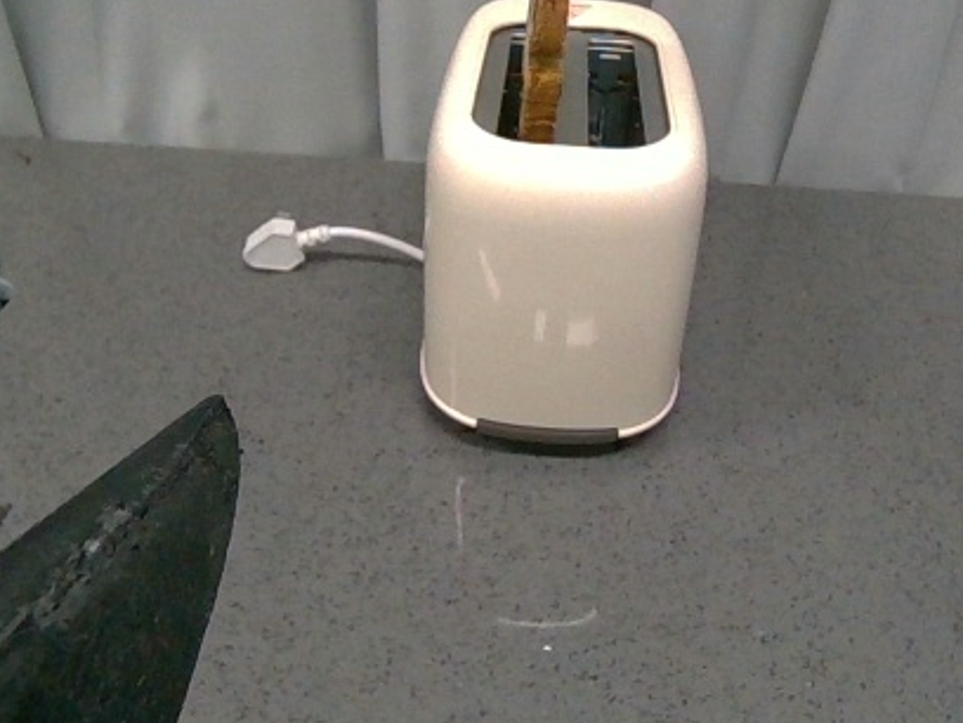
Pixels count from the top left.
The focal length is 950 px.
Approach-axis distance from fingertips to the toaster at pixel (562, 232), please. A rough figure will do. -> ~28 centimetres.
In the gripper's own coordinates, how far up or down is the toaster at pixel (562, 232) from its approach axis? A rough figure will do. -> Down 12 centimetres.
